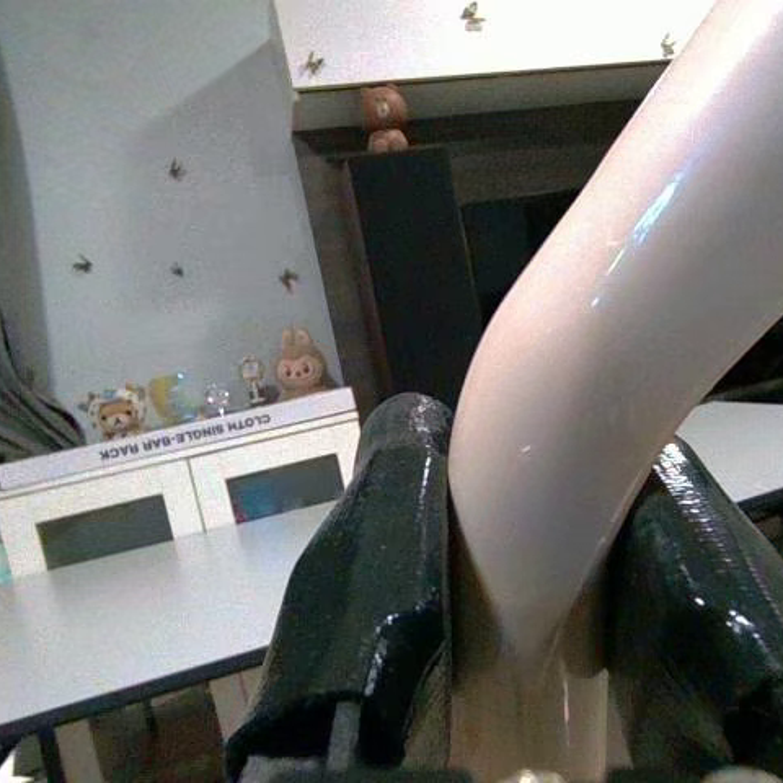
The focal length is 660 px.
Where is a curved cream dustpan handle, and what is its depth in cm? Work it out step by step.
Location: (619, 362)
Edges: (574, 206), (746, 347)
Size in the image = sqrt((746 - 574)^2 + (347 - 206)^2) = 222 px
Actual size ≈ 2.2 cm
Distance from the camera = focal length * actual size / size in the image = 660 * 2.2 / 222 = 6.5 cm
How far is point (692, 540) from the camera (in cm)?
6.1
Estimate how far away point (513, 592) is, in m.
0.066
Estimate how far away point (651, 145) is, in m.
0.062
